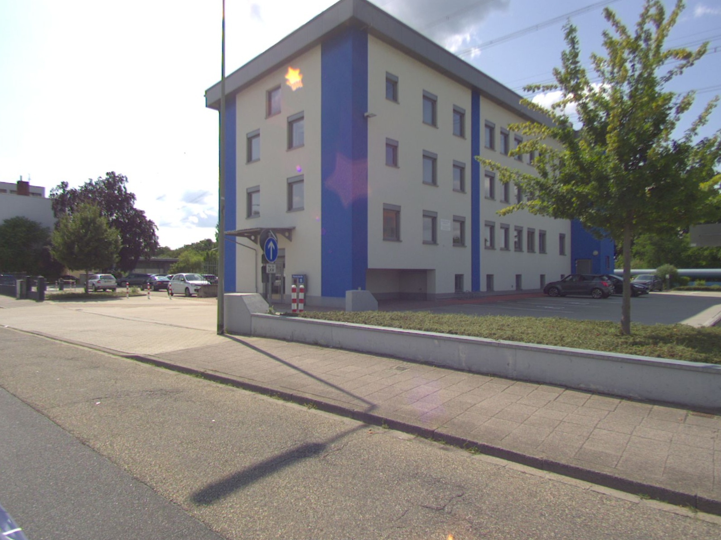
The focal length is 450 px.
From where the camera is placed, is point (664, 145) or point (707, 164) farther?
point (707, 164)

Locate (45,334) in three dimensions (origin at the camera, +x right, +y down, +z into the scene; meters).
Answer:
(-8.14, 1.61, 11.23)

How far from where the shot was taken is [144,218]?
5862 cm

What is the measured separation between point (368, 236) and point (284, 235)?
4892 mm

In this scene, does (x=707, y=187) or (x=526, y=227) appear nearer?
(x=707, y=187)

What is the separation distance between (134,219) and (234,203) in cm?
3797

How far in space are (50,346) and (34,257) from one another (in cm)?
6299

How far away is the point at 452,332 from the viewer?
23.4ft

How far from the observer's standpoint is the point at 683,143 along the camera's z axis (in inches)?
263

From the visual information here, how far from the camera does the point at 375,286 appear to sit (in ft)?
80.5

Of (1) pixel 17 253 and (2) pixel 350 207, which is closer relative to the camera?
(2) pixel 350 207

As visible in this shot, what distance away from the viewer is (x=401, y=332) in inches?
293

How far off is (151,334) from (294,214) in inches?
485

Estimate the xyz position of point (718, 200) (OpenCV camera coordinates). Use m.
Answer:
(5.37, -1.02, 7.12)

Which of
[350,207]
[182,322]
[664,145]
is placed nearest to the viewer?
[664,145]

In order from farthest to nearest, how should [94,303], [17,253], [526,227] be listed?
[17,253]
[526,227]
[94,303]

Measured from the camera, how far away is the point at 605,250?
37688 millimetres

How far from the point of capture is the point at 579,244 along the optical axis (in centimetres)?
3796

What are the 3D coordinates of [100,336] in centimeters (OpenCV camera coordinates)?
(-620, 154, 1045)

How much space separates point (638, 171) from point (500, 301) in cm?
1740

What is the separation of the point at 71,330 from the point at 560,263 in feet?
112

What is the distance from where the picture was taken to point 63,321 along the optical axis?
14.2 m

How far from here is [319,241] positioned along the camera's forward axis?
20.8 meters
